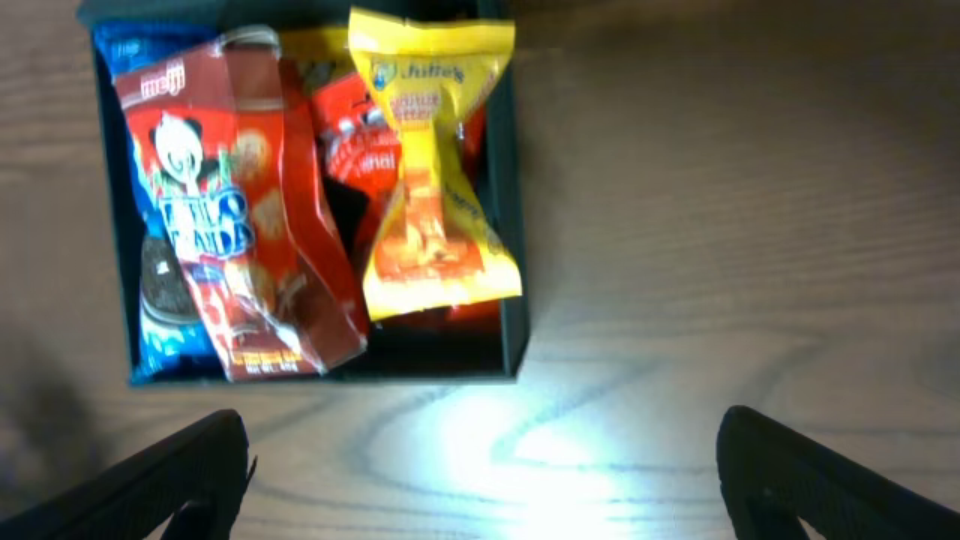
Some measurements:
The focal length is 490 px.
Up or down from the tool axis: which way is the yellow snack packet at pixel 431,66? Up
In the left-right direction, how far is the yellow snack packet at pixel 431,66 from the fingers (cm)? Left by 1.7 centimetres
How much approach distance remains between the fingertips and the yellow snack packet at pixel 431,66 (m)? 0.125 metres
